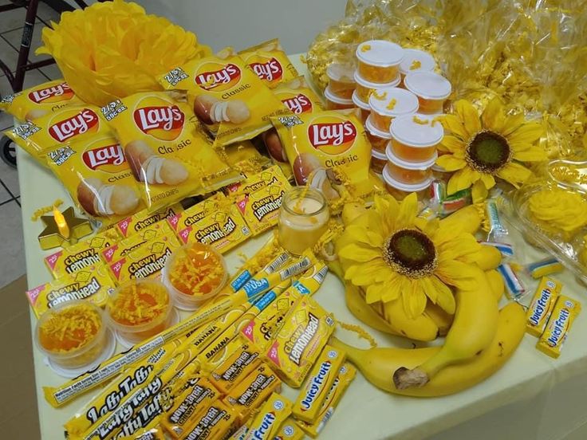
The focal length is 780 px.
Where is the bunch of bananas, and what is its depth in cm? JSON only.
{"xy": [461, 328], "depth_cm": 74.5}
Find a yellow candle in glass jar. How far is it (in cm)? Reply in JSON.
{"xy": [302, 219], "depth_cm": 86.0}
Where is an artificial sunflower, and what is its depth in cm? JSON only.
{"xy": [407, 257], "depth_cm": 77.1}
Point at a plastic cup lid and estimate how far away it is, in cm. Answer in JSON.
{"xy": [399, 105], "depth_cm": 92.6}
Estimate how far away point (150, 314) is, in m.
0.794
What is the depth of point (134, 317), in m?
0.789
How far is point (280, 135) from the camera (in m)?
0.961
